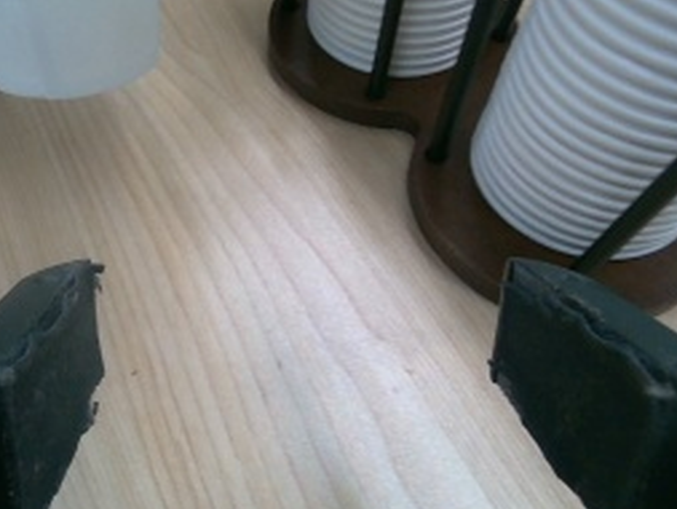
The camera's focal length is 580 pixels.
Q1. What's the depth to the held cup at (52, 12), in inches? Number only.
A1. 5.5

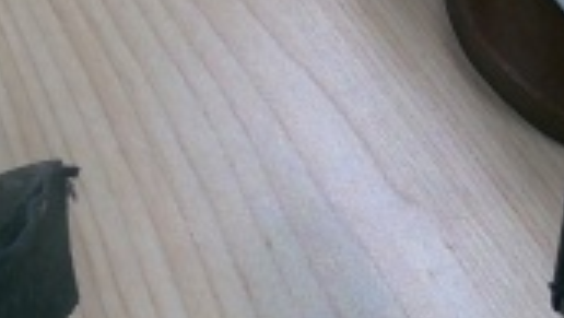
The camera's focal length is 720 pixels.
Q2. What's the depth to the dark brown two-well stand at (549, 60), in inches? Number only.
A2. 6.7

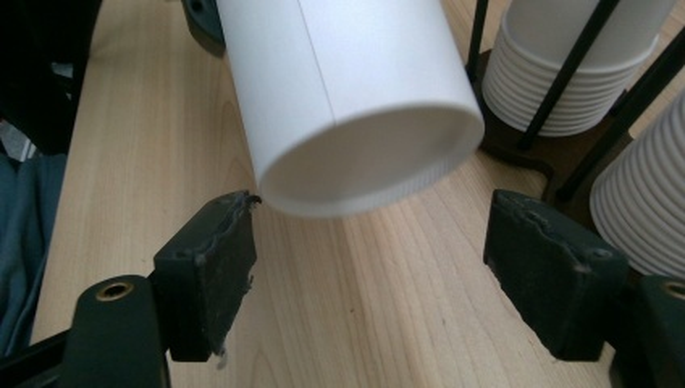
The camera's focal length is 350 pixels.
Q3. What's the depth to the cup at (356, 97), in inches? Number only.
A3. 3.3

